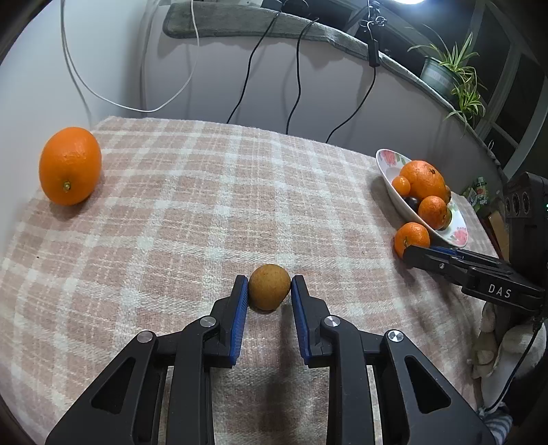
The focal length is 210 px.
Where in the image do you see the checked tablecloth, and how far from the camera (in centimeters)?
(206,205), 15.7 centimeters

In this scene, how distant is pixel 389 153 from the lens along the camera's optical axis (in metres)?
0.265

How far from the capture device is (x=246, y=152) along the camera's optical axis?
21.3cm

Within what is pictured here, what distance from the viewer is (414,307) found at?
143mm

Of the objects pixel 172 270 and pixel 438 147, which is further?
pixel 438 147

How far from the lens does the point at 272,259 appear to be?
0.142 metres

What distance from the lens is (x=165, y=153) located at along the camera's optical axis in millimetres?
185

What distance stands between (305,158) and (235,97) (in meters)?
0.255

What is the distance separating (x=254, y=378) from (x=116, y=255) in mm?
112

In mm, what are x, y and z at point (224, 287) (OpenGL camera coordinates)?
(-28, -36, -121)

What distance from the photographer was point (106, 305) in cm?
8.8

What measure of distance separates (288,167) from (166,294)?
16.8 cm

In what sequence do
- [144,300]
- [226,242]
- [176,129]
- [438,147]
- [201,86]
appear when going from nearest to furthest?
[144,300] → [226,242] → [176,129] → [201,86] → [438,147]

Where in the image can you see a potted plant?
(442, 72)

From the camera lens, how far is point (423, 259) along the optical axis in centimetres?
14.1

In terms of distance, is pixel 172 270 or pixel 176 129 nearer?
pixel 172 270

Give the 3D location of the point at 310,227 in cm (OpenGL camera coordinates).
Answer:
(3.3, 0.0, -17.0)

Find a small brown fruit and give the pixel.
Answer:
(270,291)

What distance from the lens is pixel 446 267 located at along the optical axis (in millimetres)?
121

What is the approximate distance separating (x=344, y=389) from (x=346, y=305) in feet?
0.308
